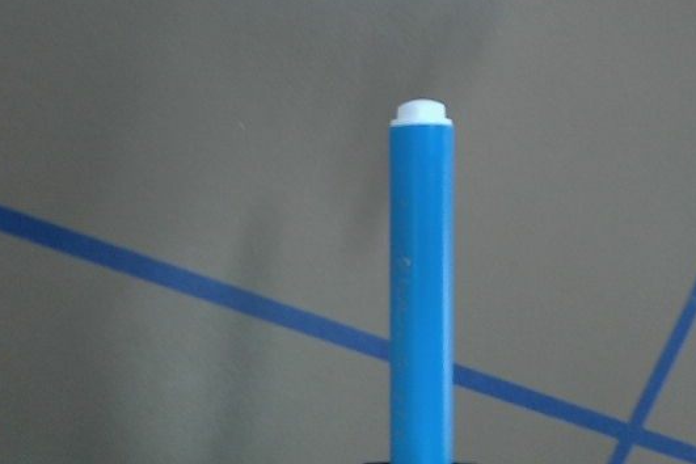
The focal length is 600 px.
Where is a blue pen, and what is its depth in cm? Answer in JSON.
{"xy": [421, 129], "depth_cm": 12.6}
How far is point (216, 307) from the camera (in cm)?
25.8
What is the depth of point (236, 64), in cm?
24.7
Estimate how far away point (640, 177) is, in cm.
29.9
